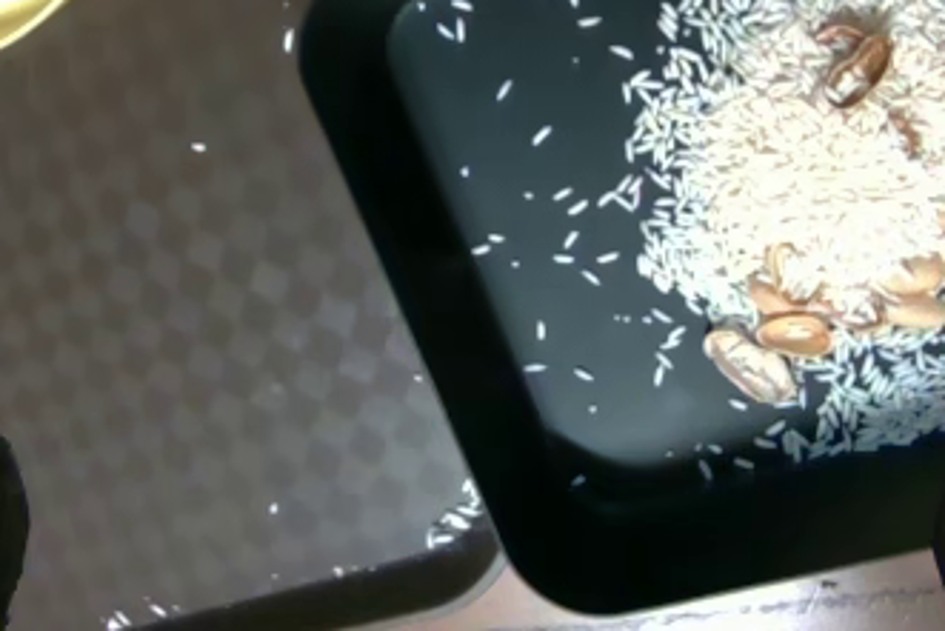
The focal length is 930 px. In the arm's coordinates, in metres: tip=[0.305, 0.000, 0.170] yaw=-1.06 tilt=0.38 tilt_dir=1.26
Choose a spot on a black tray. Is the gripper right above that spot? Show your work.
Black tray: at (638, 541)
Spot straight below the gripper: (638, 214)
Offset right in the image ≈ 0.004 m
Offset up in the image ≈ -0.096 m
Image right, in the arm's axes = (cos(yaw), sin(yaw)) = (cos(-1.06), sin(-1.06)) = (0.489, -0.872)
Image up, in the arm's axes = (-sin(yaw), cos(yaw)) = (0.872, 0.489)
Move = offset right × image right + offset up × image up = 0.004 × (0.489, -0.872) + (-0.096) × (0.872, 0.489) = (-0.082, -0.050) m
New position = tip + move = (0.305, 0.000) + (-0.082, -0.050) = (0.223, -0.050) m
Length of the move = √((-0.082)² + (-0.050)²) = 0.096 m
Lined up (within 0.02 m)? 0.096 ≥ 0.02, so no
